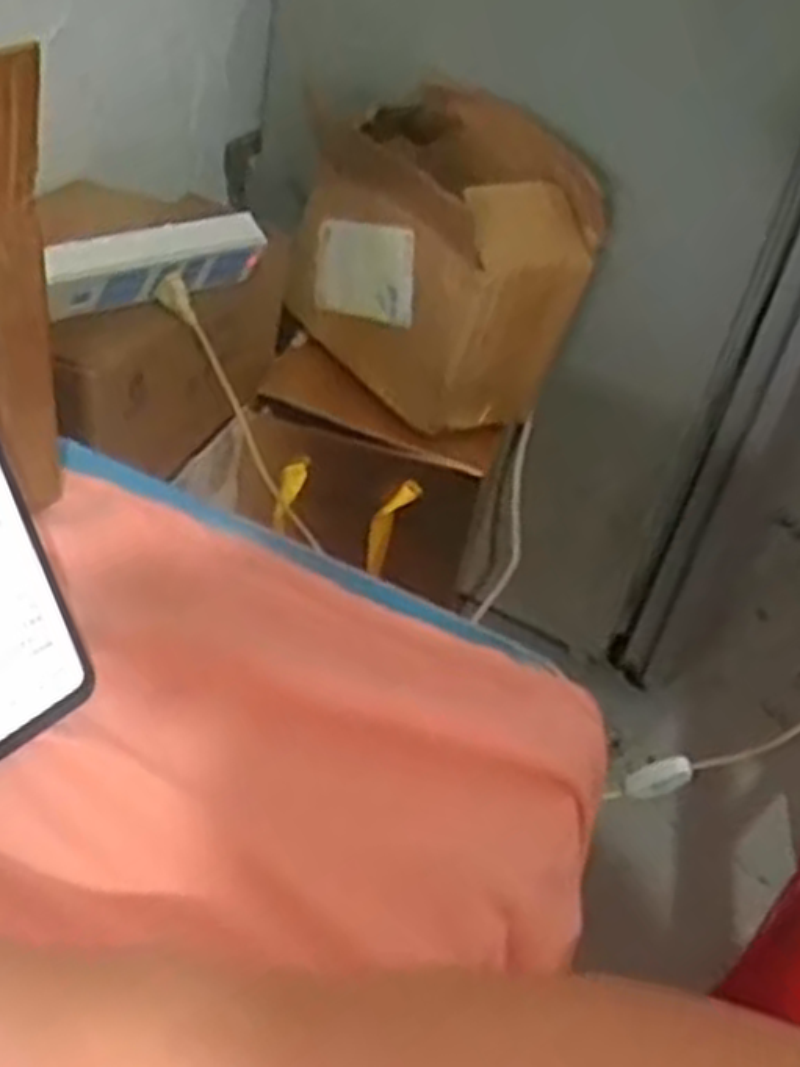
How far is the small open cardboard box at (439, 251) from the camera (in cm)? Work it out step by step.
Edges: (444, 82), (444, 434)
Real size ~ 29.5 cm
Size in pixels = 434 - 82 = 352 px
Focal length ~ 1150 px
Depth = focal length * real size / size in pixels = 1150 * 29.5 / 352 = 96.4 cm
